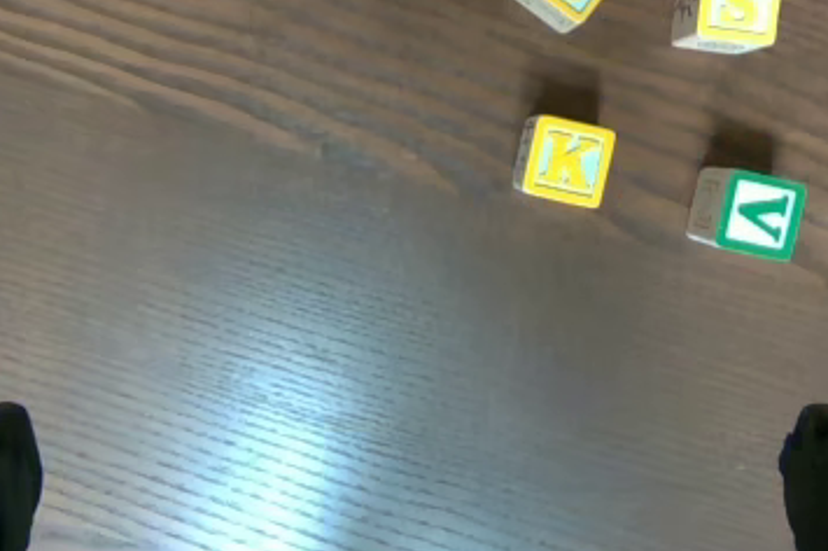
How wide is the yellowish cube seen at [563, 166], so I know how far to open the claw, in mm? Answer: It's about 33 mm across.
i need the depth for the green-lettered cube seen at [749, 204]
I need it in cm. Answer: 28.6 cm or so.
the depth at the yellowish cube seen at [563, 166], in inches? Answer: Its depth is about 11.3 in.
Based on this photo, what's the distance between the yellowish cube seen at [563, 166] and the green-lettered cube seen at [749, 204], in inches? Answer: I'd say 2.9 in.
